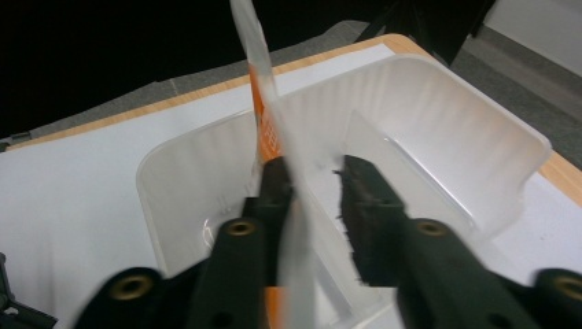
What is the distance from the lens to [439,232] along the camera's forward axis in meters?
0.066

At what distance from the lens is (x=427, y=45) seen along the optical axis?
3.860 feet

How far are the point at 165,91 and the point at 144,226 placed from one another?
1.022m

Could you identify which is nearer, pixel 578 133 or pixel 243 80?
pixel 243 80

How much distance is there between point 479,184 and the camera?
23.3cm

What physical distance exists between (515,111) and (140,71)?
4.848ft

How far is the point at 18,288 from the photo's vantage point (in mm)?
225

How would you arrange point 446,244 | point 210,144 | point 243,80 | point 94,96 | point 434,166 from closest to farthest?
1. point 446,244
2. point 210,144
3. point 434,166
4. point 243,80
5. point 94,96

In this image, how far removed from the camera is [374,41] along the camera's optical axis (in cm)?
42.4

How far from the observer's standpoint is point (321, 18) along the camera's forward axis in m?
1.254

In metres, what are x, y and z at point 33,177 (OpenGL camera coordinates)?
(-0.248, -0.013, -0.285)

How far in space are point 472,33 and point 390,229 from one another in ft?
5.957

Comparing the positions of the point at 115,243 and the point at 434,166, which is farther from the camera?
the point at 434,166

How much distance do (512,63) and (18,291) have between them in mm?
1790

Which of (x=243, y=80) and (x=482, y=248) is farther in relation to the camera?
(x=243, y=80)

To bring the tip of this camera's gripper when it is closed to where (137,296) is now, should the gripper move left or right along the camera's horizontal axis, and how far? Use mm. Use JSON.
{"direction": "left", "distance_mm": 38}

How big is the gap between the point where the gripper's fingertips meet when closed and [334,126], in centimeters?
15.6

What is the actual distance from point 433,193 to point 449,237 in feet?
0.502

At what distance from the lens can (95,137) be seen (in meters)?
0.314

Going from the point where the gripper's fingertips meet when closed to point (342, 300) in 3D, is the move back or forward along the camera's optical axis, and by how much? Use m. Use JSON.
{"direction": "forward", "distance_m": 0.104}

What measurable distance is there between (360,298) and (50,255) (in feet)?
0.813

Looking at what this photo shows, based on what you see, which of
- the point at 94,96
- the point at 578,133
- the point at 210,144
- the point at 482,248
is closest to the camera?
the point at 210,144

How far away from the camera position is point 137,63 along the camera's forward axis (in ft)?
3.340

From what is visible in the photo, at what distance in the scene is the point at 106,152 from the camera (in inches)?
11.87

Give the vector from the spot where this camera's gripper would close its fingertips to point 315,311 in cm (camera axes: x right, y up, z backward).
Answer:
(0.8, -9.7, -9.7)

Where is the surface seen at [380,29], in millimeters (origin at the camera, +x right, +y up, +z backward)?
(375, 560, -1233)

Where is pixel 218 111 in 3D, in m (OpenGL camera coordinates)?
(-0.080, 0.059, -0.336)
